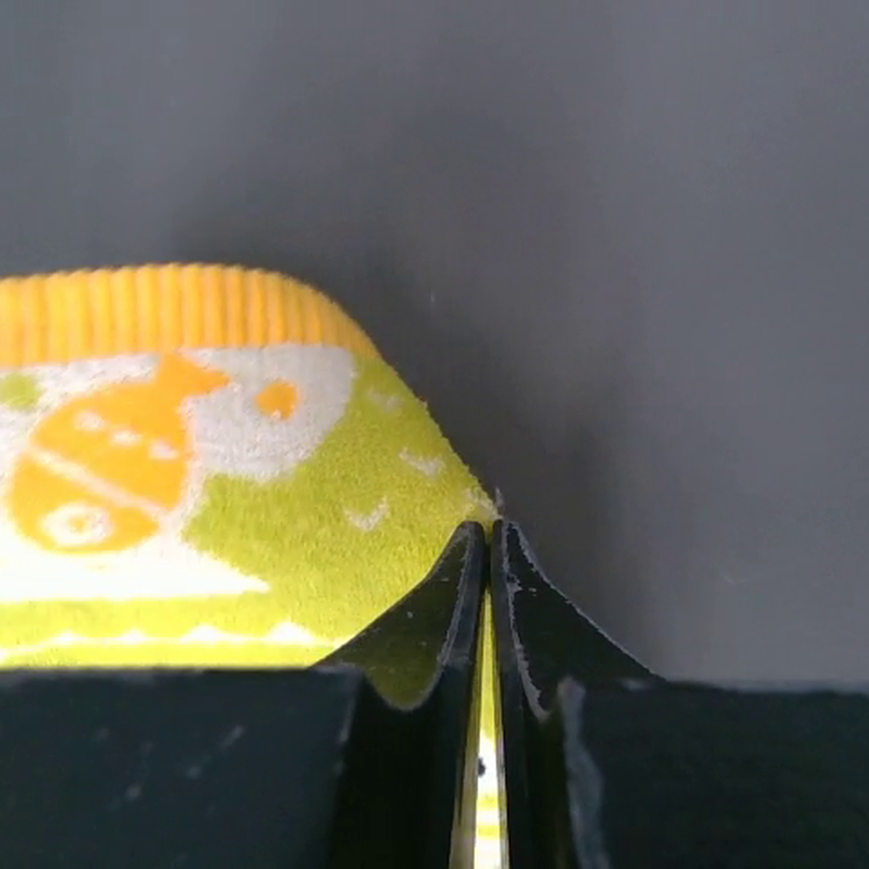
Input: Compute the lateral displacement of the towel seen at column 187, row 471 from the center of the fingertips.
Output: About 5.9 centimetres to the left, I think.
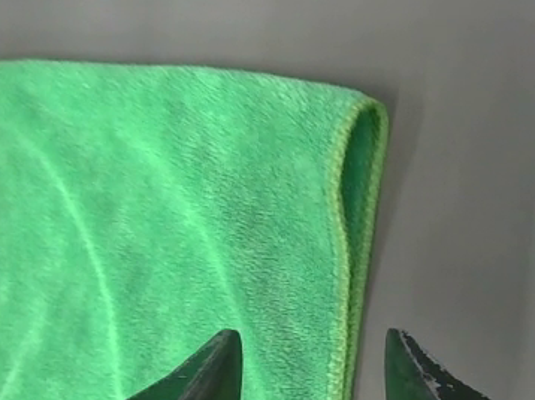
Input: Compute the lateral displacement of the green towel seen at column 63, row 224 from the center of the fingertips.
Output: About 10.1 centimetres to the left, I think.
